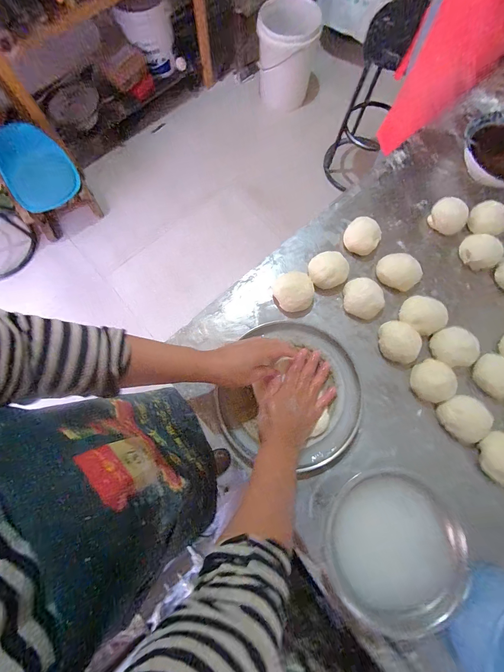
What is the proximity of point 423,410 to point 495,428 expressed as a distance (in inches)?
4.34

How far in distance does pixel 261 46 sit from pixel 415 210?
5.226 feet

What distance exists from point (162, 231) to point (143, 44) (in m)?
0.887

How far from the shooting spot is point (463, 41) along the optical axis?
0.751 metres

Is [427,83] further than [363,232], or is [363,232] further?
[427,83]

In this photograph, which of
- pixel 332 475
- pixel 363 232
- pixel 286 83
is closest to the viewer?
pixel 332 475

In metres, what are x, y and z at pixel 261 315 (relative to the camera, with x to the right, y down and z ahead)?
(0.017, -0.039, 0.520)

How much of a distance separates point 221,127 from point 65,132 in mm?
987

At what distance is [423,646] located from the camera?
1.336 feet

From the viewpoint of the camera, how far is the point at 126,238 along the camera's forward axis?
59.52 inches

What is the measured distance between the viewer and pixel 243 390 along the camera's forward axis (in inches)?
18.76

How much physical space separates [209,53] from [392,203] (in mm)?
1849

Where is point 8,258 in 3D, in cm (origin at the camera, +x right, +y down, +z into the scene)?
(-121.9, -38.9, 141.5)

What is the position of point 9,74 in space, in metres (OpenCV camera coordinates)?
(-1.005, -1.084, 1.172)

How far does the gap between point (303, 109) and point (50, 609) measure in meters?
2.341

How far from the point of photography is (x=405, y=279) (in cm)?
53.0

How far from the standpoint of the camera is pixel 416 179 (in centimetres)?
61.2

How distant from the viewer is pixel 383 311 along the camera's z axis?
1.707 ft

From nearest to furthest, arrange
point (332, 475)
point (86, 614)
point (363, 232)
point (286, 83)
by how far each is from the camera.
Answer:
point (86, 614) < point (332, 475) < point (363, 232) < point (286, 83)

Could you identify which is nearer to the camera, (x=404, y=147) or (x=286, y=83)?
(x=404, y=147)

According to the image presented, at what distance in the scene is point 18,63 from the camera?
113.9 centimetres

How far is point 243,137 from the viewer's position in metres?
2.025
